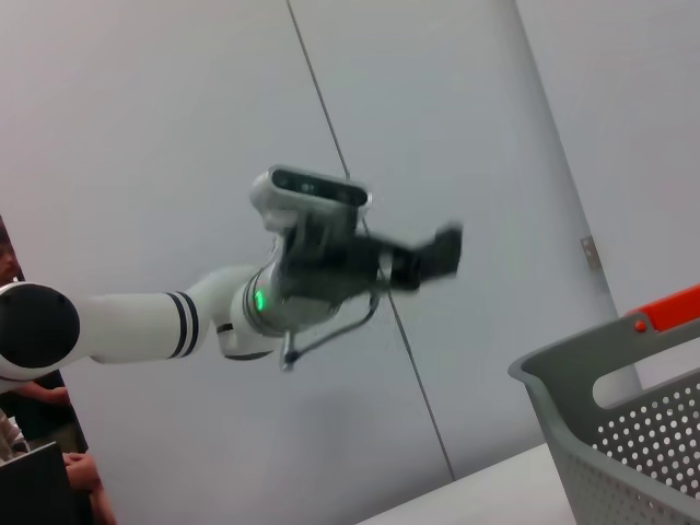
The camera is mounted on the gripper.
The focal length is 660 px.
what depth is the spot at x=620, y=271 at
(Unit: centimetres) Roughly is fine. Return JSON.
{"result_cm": 81}
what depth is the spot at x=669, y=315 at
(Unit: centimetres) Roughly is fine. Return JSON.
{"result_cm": 53}
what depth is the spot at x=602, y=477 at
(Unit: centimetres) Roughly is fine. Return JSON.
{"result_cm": 38}
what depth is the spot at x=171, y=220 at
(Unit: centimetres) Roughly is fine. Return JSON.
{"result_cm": 78}
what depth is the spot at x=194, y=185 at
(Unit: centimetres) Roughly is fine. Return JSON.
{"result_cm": 78}
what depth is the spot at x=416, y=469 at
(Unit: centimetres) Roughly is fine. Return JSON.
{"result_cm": 84}
